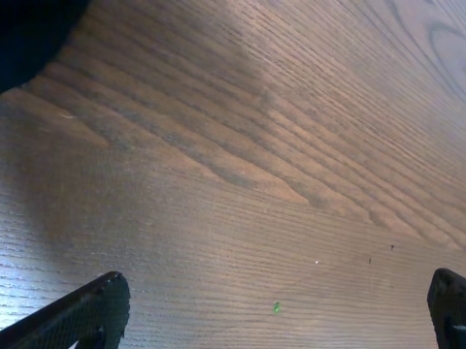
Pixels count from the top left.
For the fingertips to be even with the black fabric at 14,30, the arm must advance 86 mm.
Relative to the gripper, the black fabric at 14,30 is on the left.
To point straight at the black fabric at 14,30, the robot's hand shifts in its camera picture up.
